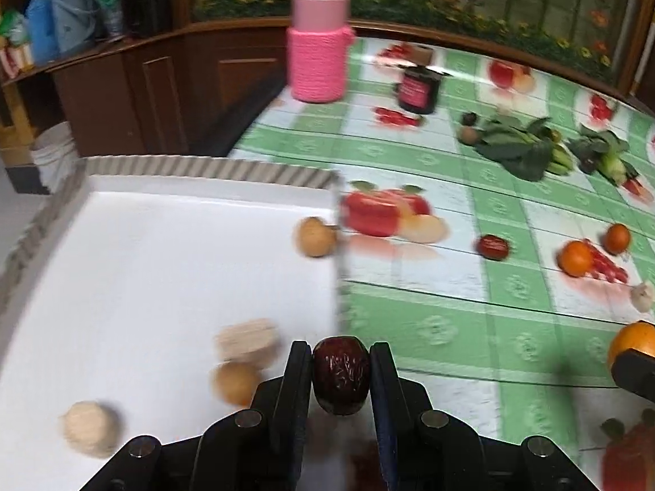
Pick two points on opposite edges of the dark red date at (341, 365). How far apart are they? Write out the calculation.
Real span ~ 2.8 cm
Endpoints: (341, 336), (341, 415)
Span in pixels = 415 - 336 = 79 px
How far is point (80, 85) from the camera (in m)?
0.974
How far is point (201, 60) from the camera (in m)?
1.100
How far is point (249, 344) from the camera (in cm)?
17.4
